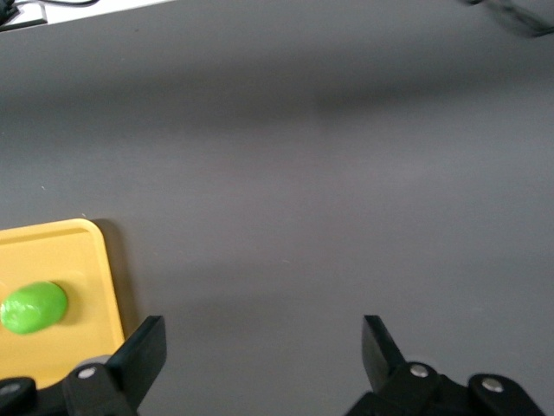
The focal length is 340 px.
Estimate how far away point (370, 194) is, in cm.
49.2
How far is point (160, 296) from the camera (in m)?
0.537
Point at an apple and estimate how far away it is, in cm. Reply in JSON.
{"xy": [33, 307], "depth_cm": 48.9}
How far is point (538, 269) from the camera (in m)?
0.481
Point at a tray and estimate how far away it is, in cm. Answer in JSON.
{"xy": [87, 260], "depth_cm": 53.8}
